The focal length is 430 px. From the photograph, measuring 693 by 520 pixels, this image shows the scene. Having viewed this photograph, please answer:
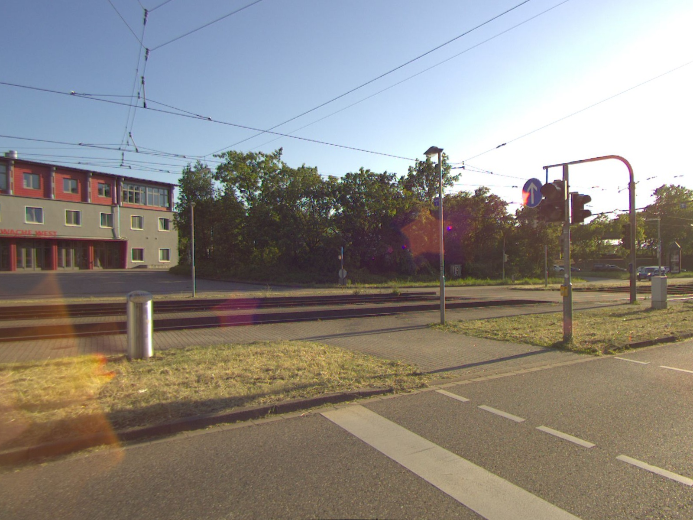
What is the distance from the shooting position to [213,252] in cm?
4929

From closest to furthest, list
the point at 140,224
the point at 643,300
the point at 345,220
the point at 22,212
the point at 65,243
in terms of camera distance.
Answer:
the point at 643,300 → the point at 345,220 → the point at 22,212 → the point at 65,243 → the point at 140,224

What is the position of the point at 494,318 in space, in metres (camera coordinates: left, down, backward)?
(-3.92, 1.49, -11.19)

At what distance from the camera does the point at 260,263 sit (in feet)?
136

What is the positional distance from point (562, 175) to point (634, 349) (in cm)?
334

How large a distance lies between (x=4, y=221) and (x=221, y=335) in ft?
170

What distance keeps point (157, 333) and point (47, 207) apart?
52105 mm

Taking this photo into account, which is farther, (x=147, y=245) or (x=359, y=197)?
(x=147, y=245)

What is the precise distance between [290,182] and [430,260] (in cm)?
1908

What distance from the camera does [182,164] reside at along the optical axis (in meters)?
46.7

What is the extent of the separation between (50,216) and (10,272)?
13948 millimetres

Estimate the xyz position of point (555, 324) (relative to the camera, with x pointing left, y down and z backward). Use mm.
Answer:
(-4990, 1486, -10088)

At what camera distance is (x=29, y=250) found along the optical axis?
49160mm

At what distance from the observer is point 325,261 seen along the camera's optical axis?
41.9 m

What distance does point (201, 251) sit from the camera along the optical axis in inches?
1891

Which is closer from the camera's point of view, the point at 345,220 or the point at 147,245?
the point at 345,220

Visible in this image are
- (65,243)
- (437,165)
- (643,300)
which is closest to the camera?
(437,165)

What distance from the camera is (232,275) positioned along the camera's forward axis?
137 ft

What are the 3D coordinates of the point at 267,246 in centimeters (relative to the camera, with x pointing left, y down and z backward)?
(995, -163, -5407)

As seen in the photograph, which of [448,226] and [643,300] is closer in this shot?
[643,300]

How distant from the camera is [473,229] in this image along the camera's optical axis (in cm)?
5600

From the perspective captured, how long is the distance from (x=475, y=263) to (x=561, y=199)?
45126mm

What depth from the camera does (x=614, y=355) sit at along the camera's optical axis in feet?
23.1
